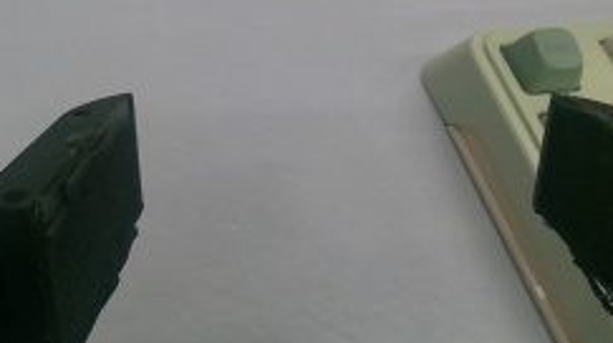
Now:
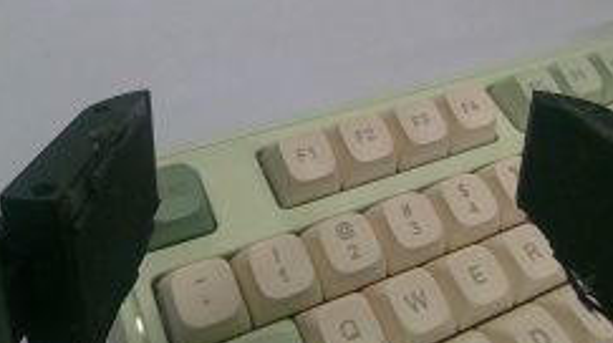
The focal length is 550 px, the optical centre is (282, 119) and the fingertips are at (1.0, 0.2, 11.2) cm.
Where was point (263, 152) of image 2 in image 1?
[609, 39]
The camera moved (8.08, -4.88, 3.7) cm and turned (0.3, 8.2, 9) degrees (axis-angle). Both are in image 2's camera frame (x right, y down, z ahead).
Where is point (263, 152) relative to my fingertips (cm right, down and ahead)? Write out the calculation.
Match in image 1: (609, 39)
Lens distortion: small
With the camera's turn undone = (609, 39) rotated by (-0.3, -8.2, -9) degrees = (496, 6)
Disparity in x = 496 - 263 = 233 px
Pixels from centre = 496 - 282 = 214 px
Depth = (focal length * move right - pixels from centre * move ahead) / disparity = (550 * 8.08 - 214 * 3.7) / 233 = (4444 - 791.8) / 233 = 3652.2 / 233 = 15.7 cm
Right of the camera = (x - centre x) * depth / focal length = (263 - 282) * 15.7 / 550 = -0.5 cm
Down from the camera = (y - centre y) * depth / focal length = (152 - 119) * 15.7 / 550 = 0.9 cm
From the fingertips = (right, down, depth) - fingertips = (-0.5, 0.9, 15.7) - (1.0, 0.2, 11.2) = (-1.5, 0.7, 4.5) cm
Would closing now pinch that exact spot? no
